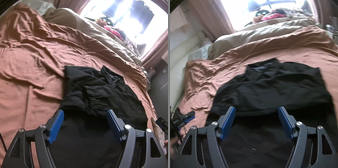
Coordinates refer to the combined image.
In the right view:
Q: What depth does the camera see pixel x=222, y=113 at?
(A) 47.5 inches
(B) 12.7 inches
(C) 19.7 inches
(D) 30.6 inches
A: (B)
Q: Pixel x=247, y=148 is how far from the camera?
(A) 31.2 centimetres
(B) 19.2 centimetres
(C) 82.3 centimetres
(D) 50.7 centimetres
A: (B)
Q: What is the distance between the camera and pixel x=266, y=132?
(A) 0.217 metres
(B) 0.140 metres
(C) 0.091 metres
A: (A)
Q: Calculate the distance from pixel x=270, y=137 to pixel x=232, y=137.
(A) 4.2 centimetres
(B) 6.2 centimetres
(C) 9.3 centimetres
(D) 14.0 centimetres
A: (D)
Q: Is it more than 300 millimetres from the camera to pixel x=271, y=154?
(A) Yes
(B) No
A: (B)
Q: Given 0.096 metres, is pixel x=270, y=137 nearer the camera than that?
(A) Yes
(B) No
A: (B)
